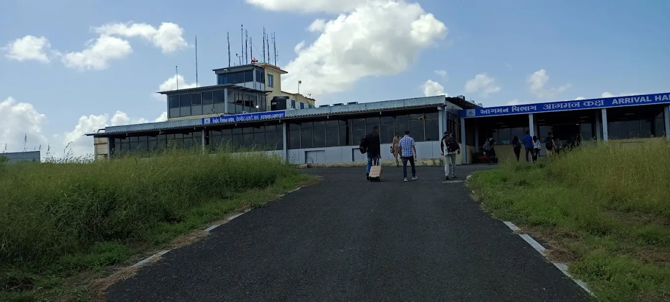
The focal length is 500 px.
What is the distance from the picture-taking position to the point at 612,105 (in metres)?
28.3

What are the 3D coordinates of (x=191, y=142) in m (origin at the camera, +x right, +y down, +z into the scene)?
(-9.42, -0.53, 32.78)

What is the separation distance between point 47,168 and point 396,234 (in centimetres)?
681

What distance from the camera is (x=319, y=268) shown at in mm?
5898

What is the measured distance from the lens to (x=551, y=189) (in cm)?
1045

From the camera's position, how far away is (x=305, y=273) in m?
5.76

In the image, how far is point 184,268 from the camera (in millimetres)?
6227

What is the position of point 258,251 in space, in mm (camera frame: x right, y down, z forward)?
(-1065, 1393, 6941)

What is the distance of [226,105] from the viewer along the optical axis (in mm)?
40656

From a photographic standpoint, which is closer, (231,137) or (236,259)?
(236,259)

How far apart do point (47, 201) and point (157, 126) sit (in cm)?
3202

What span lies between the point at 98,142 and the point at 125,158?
132ft

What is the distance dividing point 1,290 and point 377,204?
6797 mm

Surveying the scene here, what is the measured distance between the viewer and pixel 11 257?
19.9 feet

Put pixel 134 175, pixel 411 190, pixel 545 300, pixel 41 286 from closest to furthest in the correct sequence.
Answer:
1. pixel 545 300
2. pixel 41 286
3. pixel 134 175
4. pixel 411 190

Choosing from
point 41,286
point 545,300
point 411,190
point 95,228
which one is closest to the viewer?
point 545,300

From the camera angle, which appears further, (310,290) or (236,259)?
(236,259)

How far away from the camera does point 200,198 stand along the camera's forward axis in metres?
11.2

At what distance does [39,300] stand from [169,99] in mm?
39390

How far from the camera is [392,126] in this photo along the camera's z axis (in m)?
30.6

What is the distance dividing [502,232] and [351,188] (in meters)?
6.41

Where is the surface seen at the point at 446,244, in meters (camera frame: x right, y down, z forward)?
(1.54, 1.29, 6.91)

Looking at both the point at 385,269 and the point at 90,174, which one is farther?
the point at 90,174
